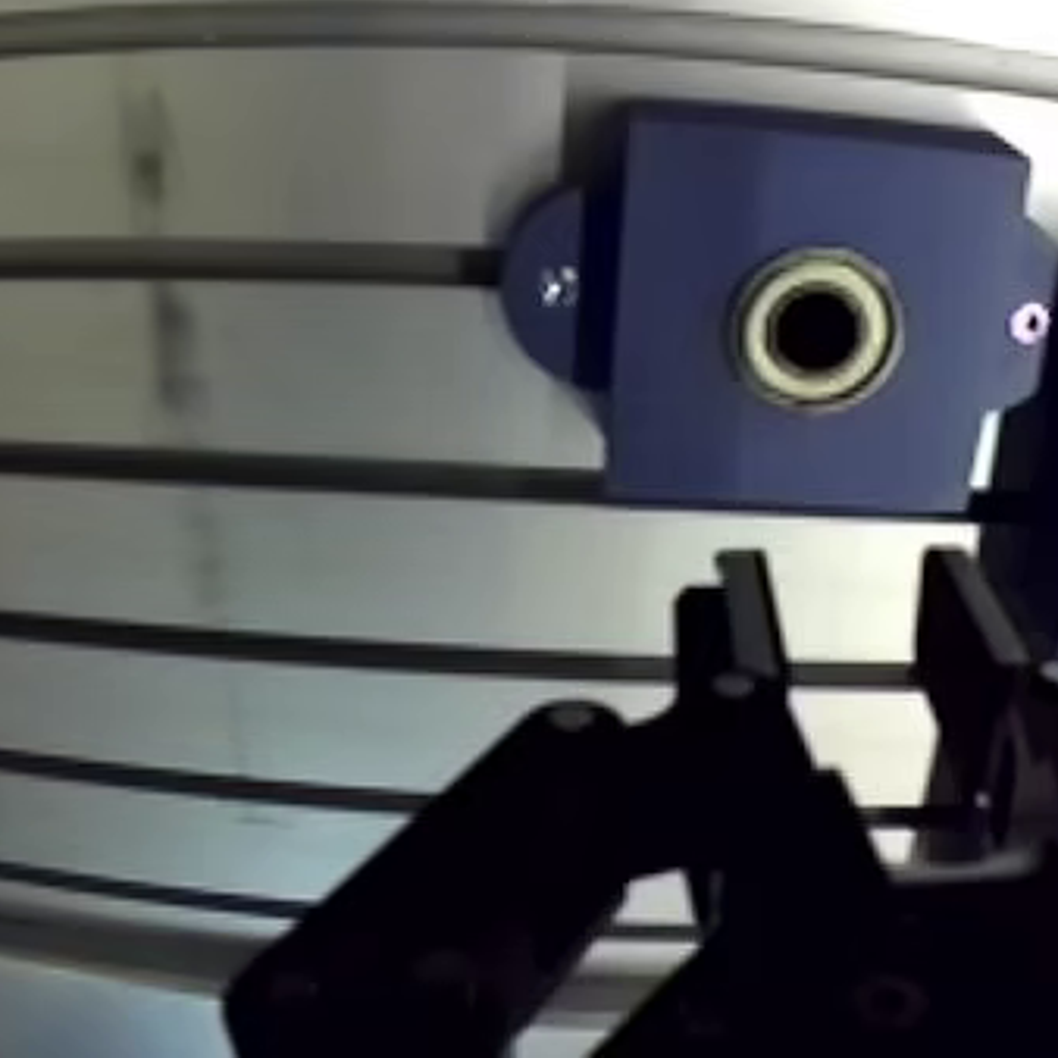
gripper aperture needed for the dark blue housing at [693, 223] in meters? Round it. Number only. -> 0.08
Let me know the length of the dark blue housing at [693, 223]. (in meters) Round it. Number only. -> 0.11
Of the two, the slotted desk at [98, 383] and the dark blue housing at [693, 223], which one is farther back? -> slotted desk
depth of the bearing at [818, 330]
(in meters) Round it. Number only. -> 0.22
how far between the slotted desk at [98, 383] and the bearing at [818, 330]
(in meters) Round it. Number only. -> 0.16
